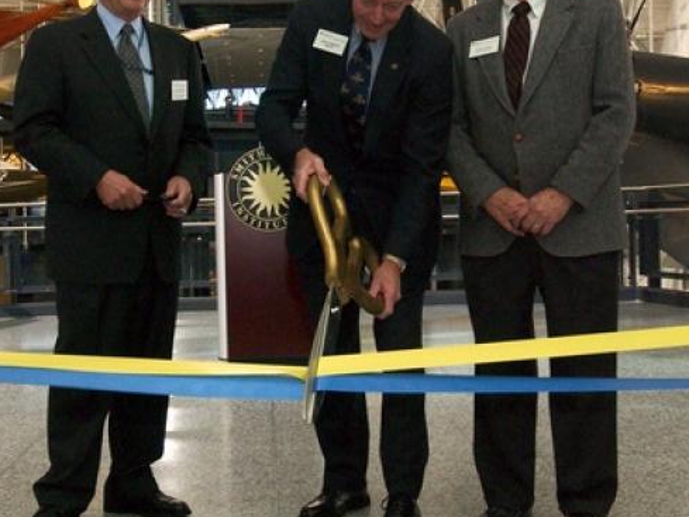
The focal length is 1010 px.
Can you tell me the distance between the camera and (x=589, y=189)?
2.33m

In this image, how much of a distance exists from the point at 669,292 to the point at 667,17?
1399 centimetres

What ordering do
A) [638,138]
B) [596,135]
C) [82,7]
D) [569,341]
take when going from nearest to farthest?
[569,341], [596,135], [638,138], [82,7]

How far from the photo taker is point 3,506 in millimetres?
2682

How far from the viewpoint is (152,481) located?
104 inches

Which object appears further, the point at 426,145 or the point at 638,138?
the point at 638,138

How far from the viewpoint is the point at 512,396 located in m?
2.47

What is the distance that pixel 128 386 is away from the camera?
1.69 meters

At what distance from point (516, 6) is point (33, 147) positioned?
48.5 inches

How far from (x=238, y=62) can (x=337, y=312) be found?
9.20 m

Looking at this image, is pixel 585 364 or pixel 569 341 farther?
pixel 585 364

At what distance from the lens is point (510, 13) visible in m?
2.47

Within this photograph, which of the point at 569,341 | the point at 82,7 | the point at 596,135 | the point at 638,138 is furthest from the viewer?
the point at 82,7

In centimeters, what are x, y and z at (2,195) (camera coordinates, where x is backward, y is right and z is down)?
(-1307, -450, -83)

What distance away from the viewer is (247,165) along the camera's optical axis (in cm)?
546

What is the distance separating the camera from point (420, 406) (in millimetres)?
2450

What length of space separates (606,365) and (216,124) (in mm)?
8500

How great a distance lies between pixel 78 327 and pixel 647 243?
709 cm

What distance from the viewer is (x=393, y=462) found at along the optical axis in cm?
240

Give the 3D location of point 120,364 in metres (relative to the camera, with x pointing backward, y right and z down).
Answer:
(-1.87, -0.42, 0.20)

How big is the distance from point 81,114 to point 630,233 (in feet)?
23.6

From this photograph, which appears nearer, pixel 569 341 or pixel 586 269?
pixel 569 341

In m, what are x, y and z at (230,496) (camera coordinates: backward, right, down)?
(-2.77, -0.31, 0.65)
